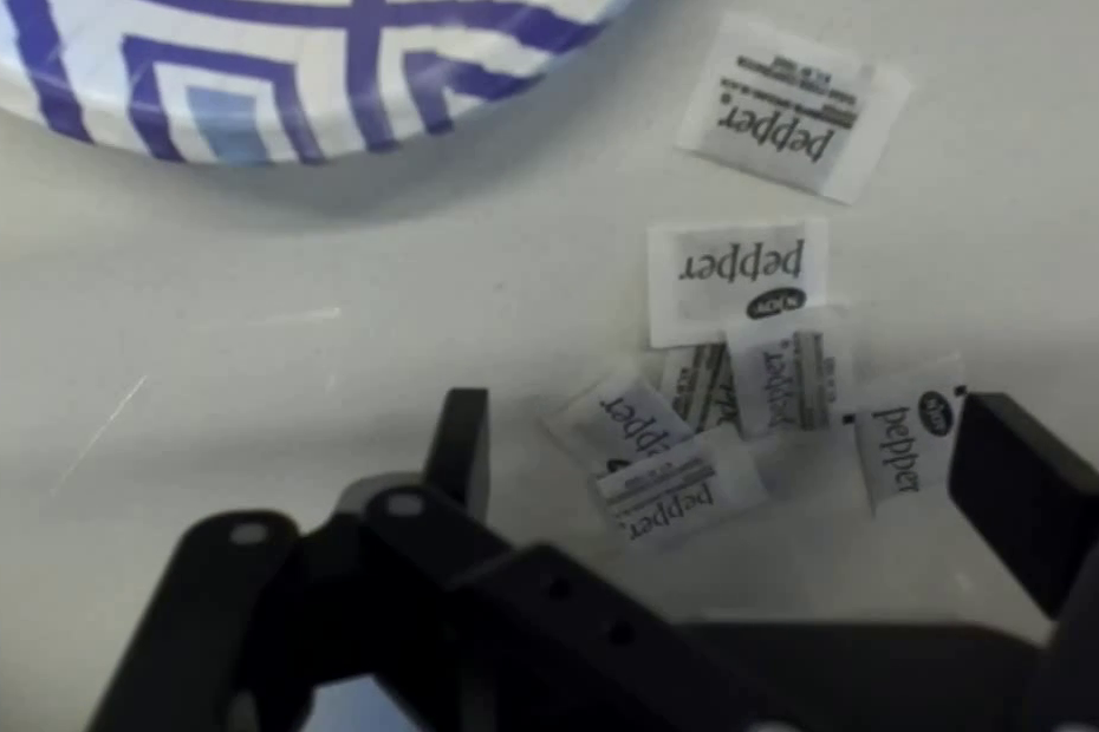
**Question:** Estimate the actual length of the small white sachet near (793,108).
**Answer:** roughly 0.039m

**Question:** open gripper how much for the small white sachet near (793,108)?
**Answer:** roughly 0.026m

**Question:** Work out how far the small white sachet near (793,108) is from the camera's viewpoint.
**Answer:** roughly 0.163m

